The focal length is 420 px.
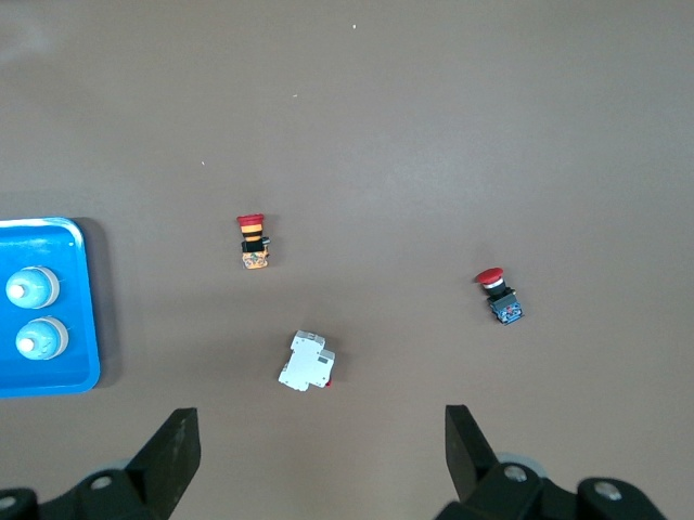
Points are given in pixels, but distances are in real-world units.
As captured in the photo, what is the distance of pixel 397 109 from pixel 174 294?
1.410ft

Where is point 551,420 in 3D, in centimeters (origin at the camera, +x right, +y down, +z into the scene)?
(31.1, 24.6, 64.2)

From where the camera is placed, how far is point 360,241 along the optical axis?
24.46 inches

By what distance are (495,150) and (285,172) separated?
0.30 metres

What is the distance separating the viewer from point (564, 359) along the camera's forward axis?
632mm

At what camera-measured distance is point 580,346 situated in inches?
24.76

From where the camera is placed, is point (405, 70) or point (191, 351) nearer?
point (405, 70)

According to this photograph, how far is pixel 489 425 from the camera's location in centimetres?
64.5

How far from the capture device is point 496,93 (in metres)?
0.59

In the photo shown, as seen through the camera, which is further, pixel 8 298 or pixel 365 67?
pixel 8 298

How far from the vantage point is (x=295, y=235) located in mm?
623

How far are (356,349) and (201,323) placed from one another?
240mm

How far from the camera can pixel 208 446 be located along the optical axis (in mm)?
659

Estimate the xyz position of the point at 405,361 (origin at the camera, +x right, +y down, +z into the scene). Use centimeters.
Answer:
(8.5, 15.2, 63.9)

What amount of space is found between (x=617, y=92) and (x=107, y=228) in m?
0.77

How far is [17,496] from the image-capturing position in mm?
98

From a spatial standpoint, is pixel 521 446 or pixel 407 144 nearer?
pixel 407 144

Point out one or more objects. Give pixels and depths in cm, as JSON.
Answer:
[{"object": "bells", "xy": [31, 288], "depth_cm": 60.3}, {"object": "tray", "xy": [88, 314], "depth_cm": 61.0}]
